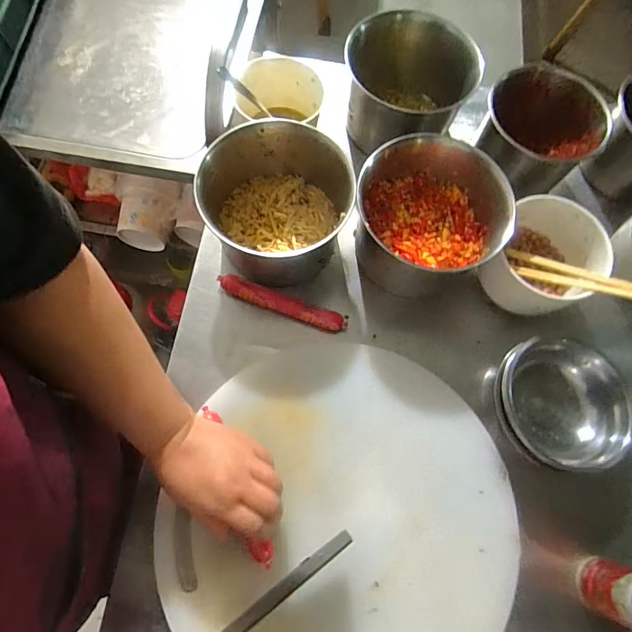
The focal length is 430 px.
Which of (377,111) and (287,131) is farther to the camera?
(377,111)

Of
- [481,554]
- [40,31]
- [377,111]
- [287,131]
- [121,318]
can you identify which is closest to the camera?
[121,318]

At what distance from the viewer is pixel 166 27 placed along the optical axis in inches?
32.95

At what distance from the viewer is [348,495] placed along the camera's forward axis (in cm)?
48.4

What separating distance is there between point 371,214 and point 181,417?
34.3 cm

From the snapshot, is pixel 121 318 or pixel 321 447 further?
pixel 321 447

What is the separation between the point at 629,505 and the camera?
0.51 meters

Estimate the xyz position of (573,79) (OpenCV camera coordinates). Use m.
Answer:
(0.342, -0.314, 0.564)

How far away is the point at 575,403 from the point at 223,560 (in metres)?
0.44

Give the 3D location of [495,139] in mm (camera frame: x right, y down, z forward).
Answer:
(247, -242, 583)

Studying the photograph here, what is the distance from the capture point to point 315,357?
537mm

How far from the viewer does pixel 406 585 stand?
44.8cm

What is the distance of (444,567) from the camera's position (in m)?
0.46

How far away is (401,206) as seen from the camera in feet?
1.86

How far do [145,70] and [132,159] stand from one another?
0.22 metres

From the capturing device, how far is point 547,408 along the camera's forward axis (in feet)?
1.69

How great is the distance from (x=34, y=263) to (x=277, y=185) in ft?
1.17

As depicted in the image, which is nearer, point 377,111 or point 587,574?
point 587,574

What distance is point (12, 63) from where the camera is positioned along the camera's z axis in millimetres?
774

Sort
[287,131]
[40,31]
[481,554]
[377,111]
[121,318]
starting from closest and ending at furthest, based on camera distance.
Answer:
[121,318] → [481,554] → [287,131] → [377,111] → [40,31]

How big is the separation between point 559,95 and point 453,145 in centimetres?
19.7

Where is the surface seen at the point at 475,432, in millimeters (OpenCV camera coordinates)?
(188, 138, 503)

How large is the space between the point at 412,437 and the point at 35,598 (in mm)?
380
